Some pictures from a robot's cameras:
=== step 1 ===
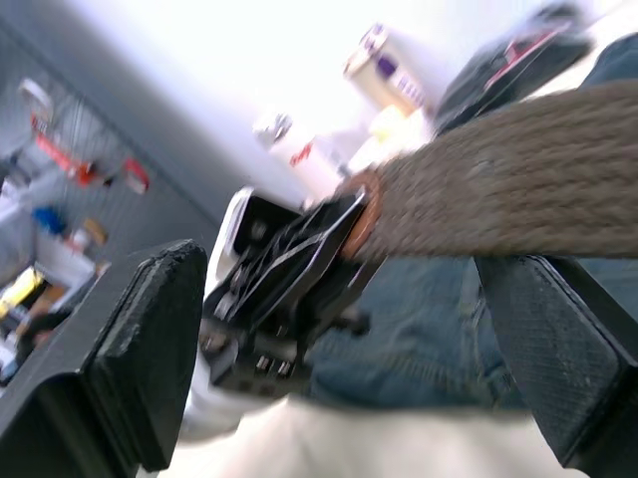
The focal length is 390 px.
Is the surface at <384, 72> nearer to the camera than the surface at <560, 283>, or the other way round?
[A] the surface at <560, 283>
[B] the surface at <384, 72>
A

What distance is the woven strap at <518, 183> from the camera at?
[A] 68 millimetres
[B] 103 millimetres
A

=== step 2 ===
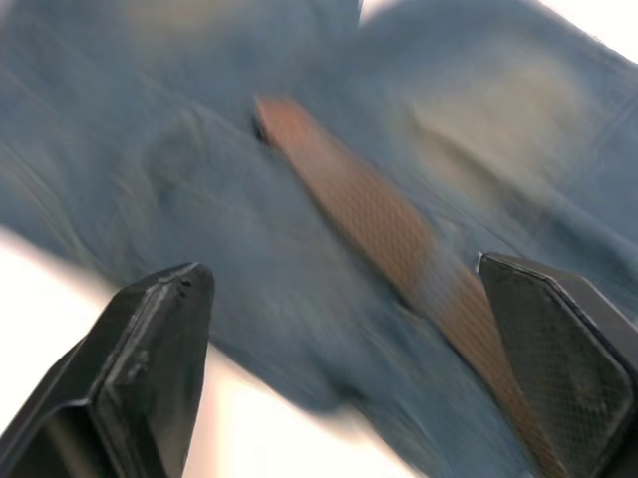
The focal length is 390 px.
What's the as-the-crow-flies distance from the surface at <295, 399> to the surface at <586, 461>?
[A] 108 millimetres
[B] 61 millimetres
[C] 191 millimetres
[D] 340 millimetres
A

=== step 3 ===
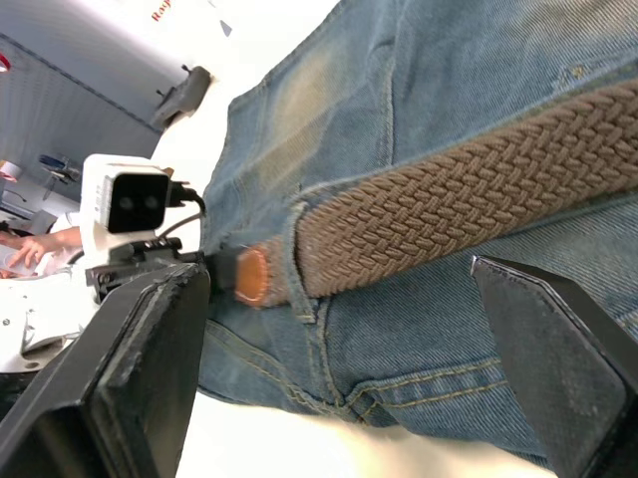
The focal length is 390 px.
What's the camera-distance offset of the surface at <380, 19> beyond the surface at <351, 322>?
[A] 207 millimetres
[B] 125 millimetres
B

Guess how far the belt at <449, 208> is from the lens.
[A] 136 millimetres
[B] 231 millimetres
A

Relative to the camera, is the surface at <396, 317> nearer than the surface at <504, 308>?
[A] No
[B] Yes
A

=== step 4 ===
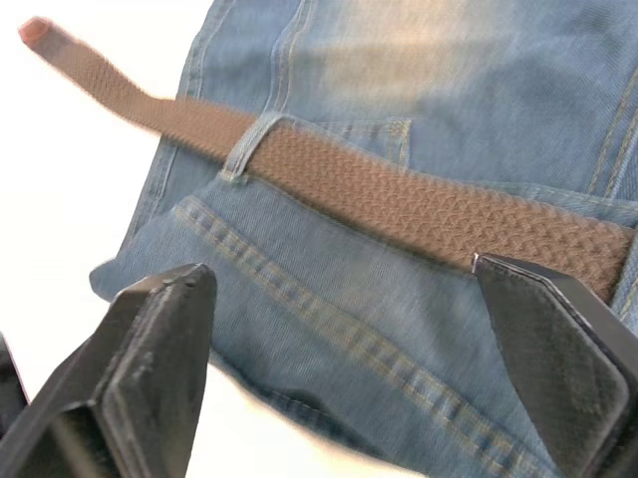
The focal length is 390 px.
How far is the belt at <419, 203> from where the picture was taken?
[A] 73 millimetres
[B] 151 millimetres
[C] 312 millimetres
B

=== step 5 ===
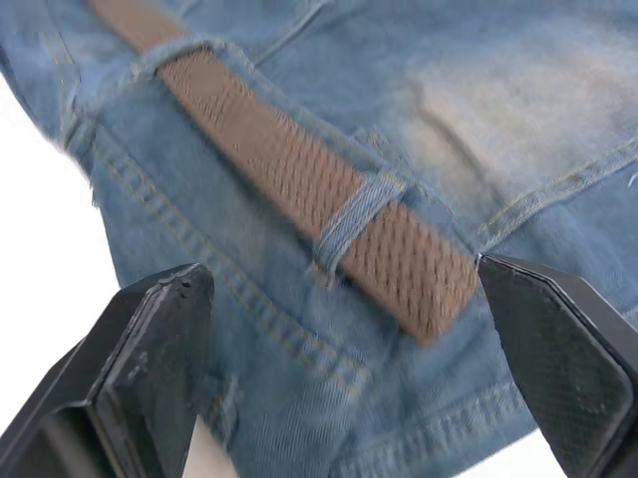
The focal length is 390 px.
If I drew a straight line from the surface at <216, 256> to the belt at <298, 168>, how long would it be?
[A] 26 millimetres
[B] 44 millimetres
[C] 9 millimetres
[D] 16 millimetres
B

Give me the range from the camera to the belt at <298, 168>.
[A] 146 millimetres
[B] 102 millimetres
A

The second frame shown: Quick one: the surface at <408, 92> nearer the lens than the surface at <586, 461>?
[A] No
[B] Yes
A

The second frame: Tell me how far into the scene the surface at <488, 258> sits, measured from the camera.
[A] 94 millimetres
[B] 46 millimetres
A

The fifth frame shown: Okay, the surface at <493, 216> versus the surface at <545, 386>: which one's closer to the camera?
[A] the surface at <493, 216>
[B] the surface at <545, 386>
B

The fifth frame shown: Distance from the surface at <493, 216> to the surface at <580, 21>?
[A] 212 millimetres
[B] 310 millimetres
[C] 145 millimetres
C

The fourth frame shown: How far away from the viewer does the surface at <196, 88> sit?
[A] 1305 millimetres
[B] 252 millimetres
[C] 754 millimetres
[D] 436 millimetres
B

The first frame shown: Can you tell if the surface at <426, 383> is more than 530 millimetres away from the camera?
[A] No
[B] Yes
A

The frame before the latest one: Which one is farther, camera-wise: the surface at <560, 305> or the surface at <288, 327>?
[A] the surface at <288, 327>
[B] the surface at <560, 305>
A

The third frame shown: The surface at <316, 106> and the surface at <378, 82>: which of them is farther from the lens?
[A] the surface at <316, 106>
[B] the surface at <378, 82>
A

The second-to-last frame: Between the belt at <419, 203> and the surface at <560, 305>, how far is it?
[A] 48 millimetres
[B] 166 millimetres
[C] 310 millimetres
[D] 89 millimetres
D

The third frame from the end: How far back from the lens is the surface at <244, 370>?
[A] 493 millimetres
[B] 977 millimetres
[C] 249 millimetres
C

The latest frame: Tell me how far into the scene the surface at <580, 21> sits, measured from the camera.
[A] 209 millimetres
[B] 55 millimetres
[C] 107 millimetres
A

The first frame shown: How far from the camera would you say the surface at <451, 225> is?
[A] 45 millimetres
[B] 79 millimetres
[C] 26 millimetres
B

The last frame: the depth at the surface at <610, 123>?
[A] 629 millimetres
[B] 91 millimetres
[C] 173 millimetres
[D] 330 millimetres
C

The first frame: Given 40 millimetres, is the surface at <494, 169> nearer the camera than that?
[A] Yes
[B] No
B

